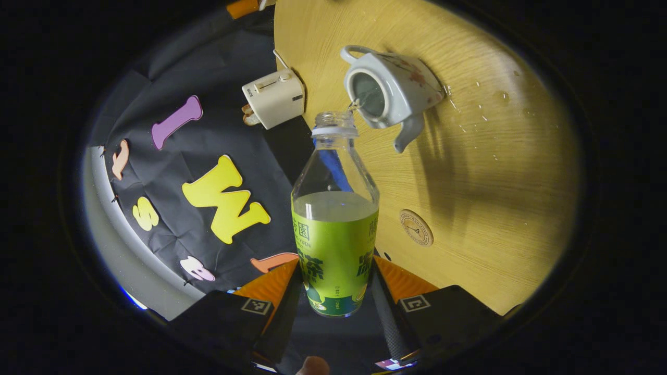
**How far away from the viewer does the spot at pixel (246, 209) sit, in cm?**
56.1 centimetres

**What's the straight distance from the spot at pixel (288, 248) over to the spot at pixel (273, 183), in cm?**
30.4 centimetres

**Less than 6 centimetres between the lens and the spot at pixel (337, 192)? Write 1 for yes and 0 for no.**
0

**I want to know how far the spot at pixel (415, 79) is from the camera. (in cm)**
8.7 centimetres

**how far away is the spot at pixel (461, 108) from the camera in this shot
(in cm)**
9.4 centimetres

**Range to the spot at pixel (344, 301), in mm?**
102 millimetres

